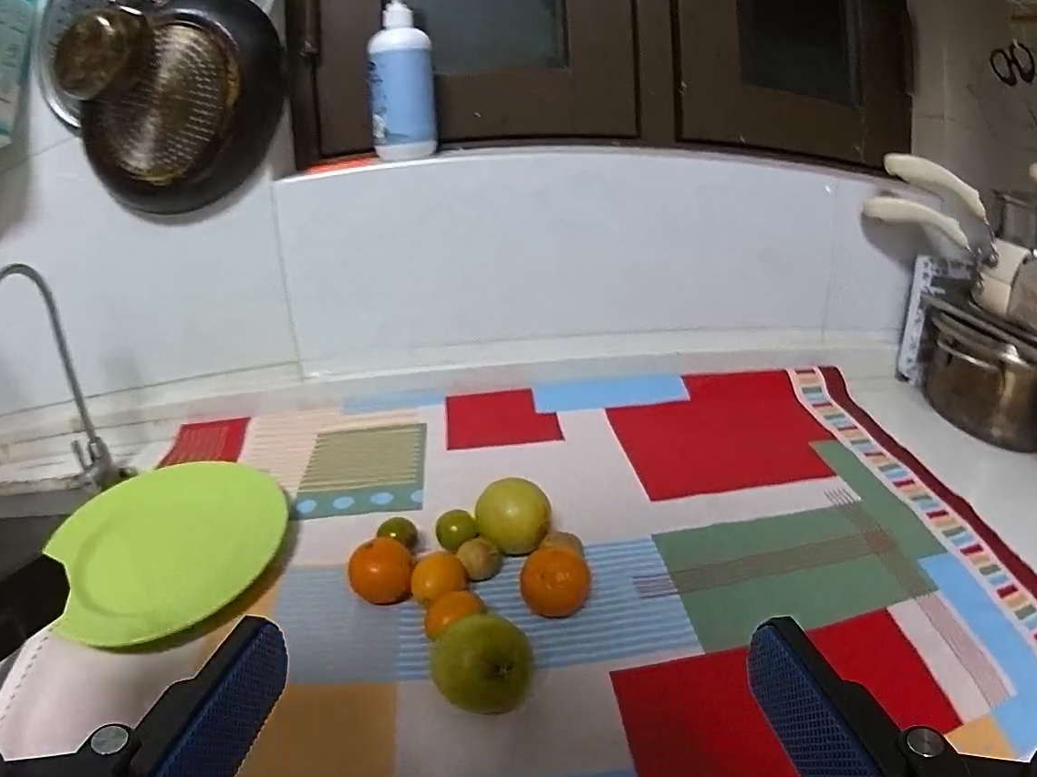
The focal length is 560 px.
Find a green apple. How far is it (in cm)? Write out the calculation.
Location: (481, 667)
Endpoints: (430, 663), (533, 663)
Size in the image = 533 - 430 = 103 px
Real size ≈ 4.9 cm
Depth = focal length * real size / size in the image = 560 * 4.9 / 103 = 26.6 cm
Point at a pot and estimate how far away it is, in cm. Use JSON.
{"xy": [982, 387], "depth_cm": 44.9}
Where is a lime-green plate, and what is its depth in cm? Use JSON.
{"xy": [171, 543], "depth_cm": 37.4}
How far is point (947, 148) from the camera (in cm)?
47.6
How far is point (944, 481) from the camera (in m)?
0.409
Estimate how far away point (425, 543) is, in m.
0.383
